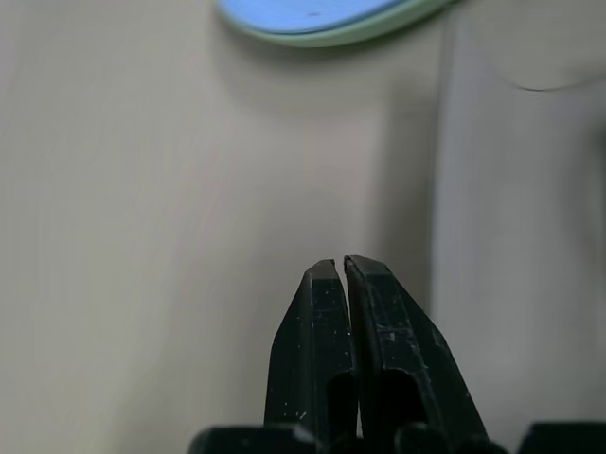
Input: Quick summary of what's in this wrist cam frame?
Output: A dark gripper with its jaws nearly closed points over a pale surface, with part of a round blue and pale green item at the top and a blurry greyish panel or strip on the right.
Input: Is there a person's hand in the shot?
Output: No, there's no hand in view.
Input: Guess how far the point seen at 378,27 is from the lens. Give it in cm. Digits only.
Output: 15.4
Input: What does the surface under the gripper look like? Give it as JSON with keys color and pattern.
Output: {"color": "off-white", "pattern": "plain"}
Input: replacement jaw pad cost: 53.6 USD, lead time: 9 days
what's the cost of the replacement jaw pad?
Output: The replacement jaw pad costs 53.6 USD.
